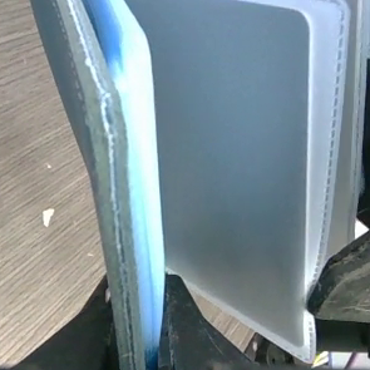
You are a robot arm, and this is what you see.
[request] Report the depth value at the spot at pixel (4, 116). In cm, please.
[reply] Its depth is about 26.7 cm.
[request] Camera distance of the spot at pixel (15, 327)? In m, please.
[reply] The camera is 0.253 m from the spot at pixel (15, 327).
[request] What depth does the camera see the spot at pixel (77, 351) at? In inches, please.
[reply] 3.4 in, roughly.
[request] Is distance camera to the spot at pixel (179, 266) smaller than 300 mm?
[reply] Yes.
